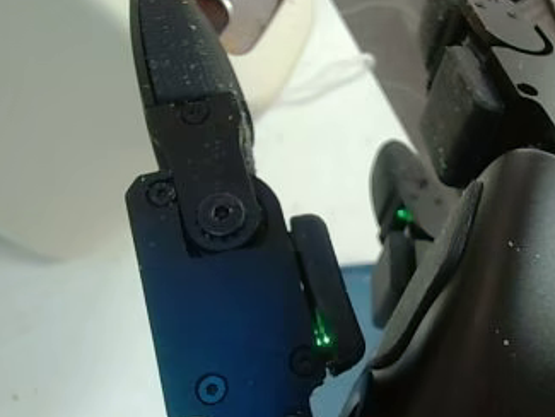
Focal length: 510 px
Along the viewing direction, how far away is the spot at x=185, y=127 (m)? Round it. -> 0.09 meters
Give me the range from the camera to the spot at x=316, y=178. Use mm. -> 480 millimeters
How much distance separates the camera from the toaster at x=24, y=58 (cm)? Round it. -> 18 centimeters
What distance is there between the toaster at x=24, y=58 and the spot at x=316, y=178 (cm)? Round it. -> 32 centimeters
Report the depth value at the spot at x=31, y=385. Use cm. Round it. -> 25 centimeters
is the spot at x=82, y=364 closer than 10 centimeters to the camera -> No
